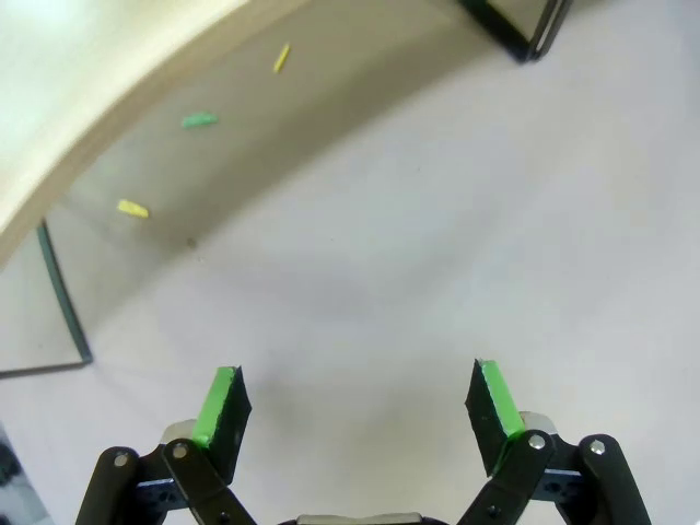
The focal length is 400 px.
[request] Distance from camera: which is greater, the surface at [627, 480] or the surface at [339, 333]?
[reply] The surface at [339, 333]
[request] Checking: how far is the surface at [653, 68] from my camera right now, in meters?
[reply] Approximately 0.226 m
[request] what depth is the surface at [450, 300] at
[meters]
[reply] Approximately 0.234 m
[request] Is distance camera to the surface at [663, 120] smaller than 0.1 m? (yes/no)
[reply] No
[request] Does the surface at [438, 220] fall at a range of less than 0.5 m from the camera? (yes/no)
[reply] Yes
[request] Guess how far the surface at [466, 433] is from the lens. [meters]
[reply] Approximately 0.226 m
